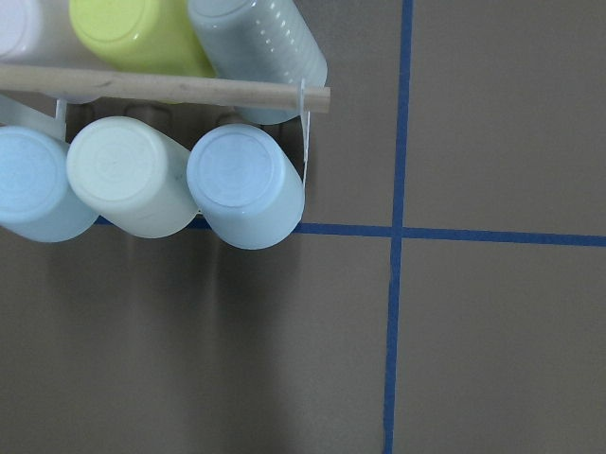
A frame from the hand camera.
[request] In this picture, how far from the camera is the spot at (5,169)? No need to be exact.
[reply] 24 centimetres
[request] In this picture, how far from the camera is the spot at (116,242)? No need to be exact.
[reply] 40 centimetres
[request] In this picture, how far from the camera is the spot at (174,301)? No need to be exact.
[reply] 40 centimetres
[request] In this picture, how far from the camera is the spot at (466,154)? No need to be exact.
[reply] 41 centimetres
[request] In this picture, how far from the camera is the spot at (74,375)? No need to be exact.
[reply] 40 centimetres
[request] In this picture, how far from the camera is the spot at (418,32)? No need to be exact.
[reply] 41 centimetres
